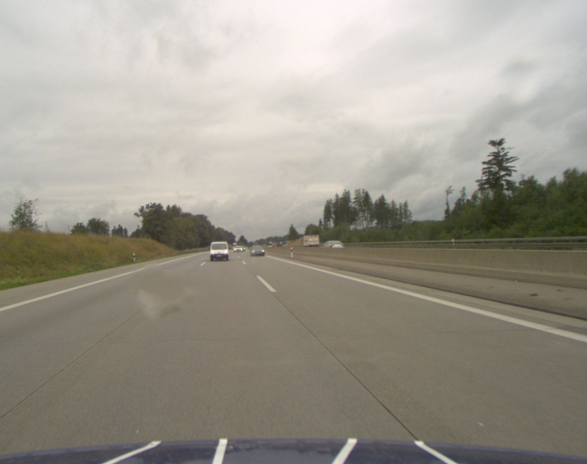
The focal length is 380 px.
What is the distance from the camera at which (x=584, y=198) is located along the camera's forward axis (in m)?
63.3

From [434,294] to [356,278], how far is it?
4895 millimetres

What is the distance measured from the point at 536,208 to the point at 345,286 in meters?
69.0

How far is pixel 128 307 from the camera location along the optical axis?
9.86 meters

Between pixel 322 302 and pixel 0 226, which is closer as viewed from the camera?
pixel 322 302

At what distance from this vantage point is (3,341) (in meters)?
6.12

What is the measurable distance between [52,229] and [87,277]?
1876cm

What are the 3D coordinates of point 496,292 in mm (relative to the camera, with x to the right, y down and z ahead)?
(5379, 1698, 11695)

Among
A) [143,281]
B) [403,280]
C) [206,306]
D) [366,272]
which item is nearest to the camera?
[206,306]

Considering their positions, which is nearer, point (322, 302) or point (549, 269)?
point (322, 302)

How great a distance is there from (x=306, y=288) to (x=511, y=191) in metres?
84.7

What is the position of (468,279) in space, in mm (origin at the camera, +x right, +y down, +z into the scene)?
(5765, 1671, 14400)

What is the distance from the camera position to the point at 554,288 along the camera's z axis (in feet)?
37.1

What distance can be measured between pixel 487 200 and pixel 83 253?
81607 mm

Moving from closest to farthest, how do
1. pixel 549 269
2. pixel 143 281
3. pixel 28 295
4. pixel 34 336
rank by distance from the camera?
pixel 34 336 → pixel 549 269 → pixel 28 295 → pixel 143 281

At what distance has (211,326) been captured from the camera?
7570 mm

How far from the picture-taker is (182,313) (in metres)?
9.03

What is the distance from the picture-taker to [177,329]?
23.7 ft

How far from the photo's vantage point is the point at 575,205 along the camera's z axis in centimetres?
6068

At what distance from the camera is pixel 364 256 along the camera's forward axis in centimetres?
2508

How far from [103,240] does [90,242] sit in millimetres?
5953

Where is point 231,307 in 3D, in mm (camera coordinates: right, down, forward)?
(-1727, 2003, 9896)

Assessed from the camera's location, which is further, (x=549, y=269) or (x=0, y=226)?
(x=0, y=226)
